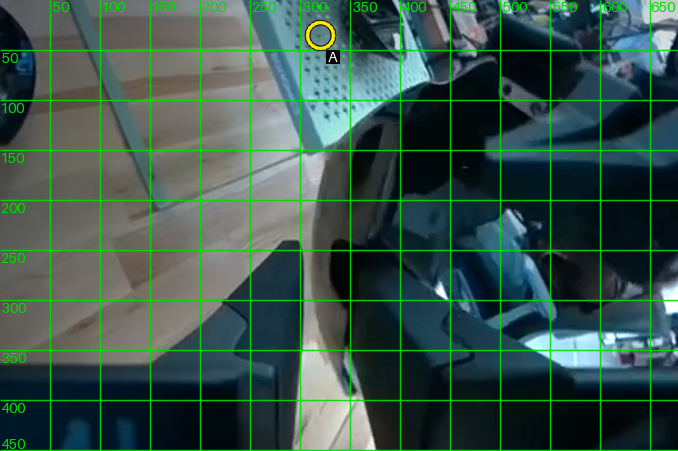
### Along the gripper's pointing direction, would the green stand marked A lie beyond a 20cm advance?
yes

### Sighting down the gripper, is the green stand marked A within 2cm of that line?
no

